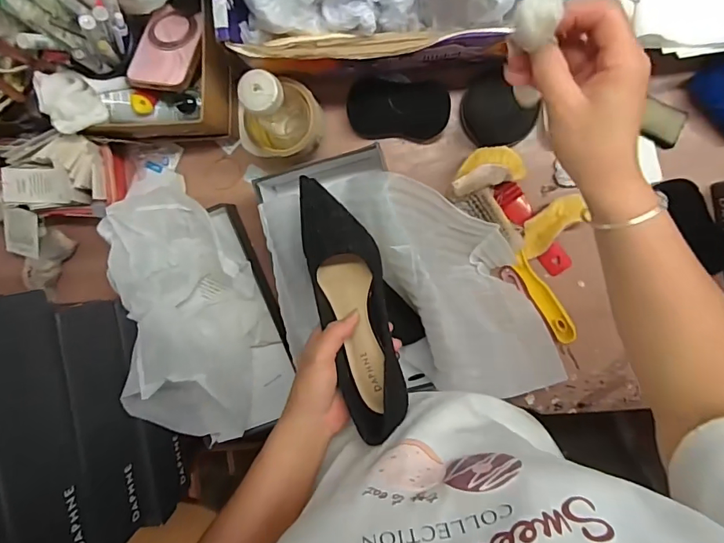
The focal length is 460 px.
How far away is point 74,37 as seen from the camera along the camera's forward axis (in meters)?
0.520

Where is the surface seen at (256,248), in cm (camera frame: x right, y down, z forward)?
(-14.8, -3.3, 64.9)

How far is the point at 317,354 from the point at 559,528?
23.1 centimetres

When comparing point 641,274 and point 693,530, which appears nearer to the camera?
point 693,530

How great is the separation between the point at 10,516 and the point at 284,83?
0.494 metres

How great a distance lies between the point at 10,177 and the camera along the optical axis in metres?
0.578

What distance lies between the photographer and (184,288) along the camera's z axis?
0.626 m

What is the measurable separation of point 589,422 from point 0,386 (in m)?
1.231

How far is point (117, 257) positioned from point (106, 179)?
4.29 inches

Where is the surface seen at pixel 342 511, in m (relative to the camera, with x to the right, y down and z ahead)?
(-0.013, 0.157, 0.303)

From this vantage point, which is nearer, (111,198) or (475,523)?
(475,523)

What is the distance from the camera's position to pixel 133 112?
55.8 centimetres

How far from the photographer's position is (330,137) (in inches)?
24.30

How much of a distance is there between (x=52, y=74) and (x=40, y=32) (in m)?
0.043

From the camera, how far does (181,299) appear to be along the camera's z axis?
62.8 cm

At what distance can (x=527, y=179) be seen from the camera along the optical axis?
0.601 meters

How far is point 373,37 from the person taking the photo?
1.505 feet

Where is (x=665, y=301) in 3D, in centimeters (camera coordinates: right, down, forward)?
(22.2, 2.2, 33.9)

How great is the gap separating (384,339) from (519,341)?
0.204 metres

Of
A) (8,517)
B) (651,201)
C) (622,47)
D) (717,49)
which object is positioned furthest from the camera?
(717,49)

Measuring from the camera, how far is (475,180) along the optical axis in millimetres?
540

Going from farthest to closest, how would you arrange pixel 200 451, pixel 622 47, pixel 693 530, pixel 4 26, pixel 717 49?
pixel 200 451, pixel 4 26, pixel 717 49, pixel 622 47, pixel 693 530

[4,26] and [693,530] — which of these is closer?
[693,530]
